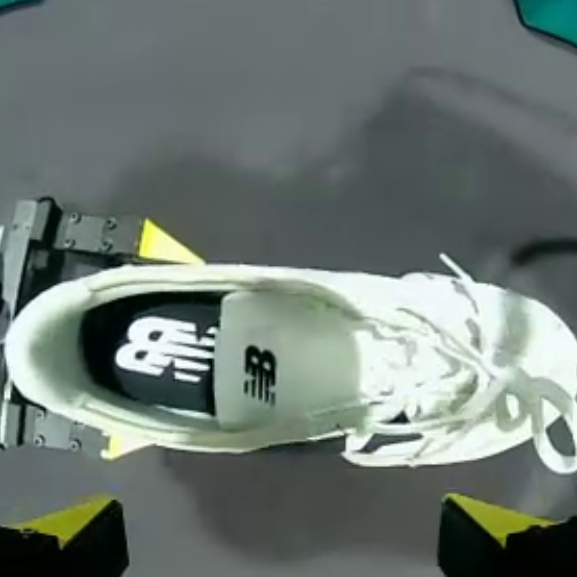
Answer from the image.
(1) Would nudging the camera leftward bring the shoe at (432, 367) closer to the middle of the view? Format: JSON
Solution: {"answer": "no"}
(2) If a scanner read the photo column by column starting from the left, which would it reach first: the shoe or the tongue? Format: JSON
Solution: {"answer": "the tongue"}
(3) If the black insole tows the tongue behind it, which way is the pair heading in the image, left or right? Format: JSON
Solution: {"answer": "left"}
